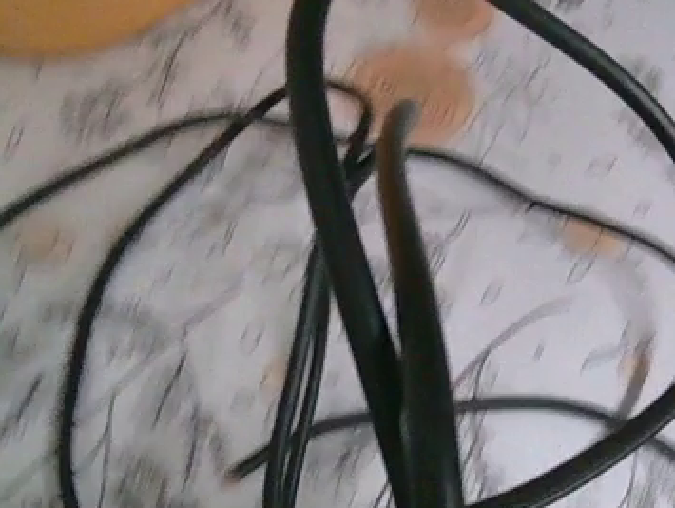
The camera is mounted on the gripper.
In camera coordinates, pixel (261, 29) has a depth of 22.9 centimetres.
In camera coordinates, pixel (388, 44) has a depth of 23.1 centimetres.
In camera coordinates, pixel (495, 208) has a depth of 20.4 centimetres.
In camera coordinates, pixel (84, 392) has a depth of 17.2 centimetres.
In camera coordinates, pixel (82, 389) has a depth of 17.3 centimetres.
